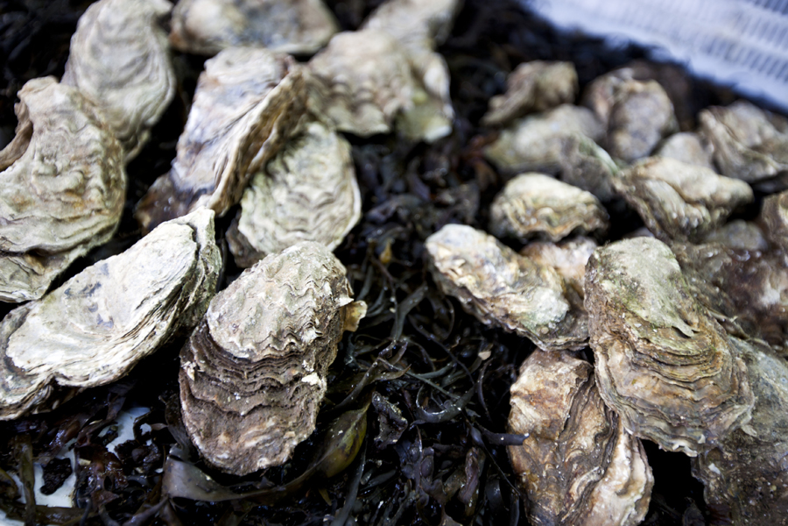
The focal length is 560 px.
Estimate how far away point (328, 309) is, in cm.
23.1
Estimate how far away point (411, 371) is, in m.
0.26
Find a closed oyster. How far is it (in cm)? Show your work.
Location: (265, 358)
Edge pixels: (213, 464), (321, 245)
Apparent size = sqrt((321 - 213)**2 + (464 - 245)**2) = 244 px
Real size ~ 9.5 cm
Depth = focal length * real size / apparent size = 560 * 9.5 / 244 = 21.8 cm
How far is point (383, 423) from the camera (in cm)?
23.9
